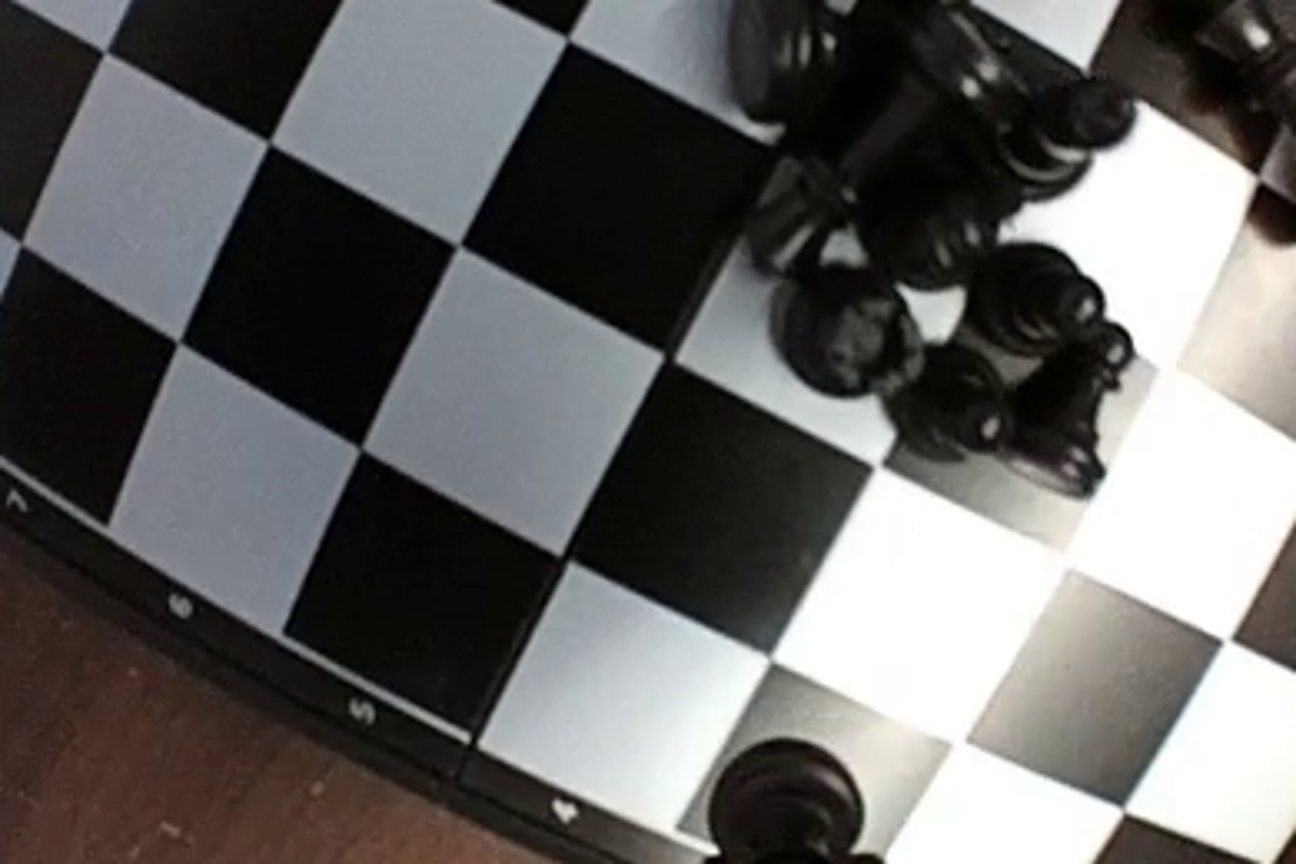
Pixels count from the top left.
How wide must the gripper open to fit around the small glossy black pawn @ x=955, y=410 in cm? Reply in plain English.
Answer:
Side to side, the width of the small glossy black pawn @ x=955, y=410 is about 1.5 cm.
